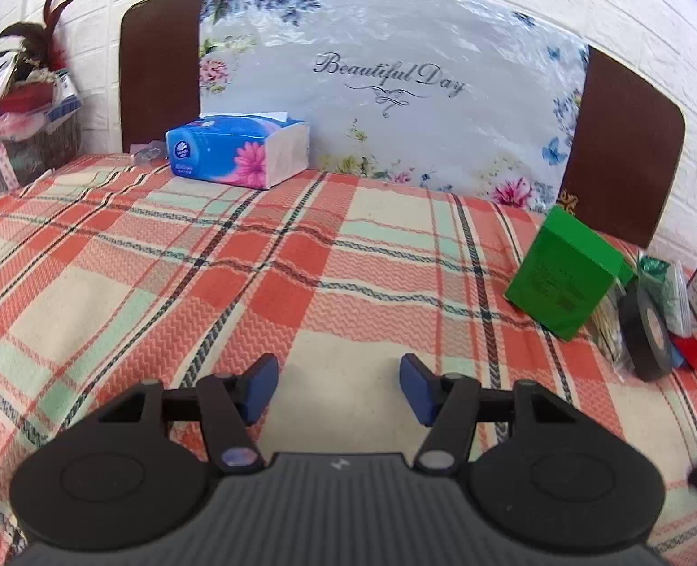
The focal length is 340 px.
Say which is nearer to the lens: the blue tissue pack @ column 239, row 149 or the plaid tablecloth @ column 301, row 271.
The plaid tablecloth
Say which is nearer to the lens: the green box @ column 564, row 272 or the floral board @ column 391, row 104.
The green box
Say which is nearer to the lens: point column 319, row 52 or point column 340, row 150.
Point column 319, row 52
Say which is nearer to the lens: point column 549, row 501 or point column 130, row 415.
Point column 549, row 501
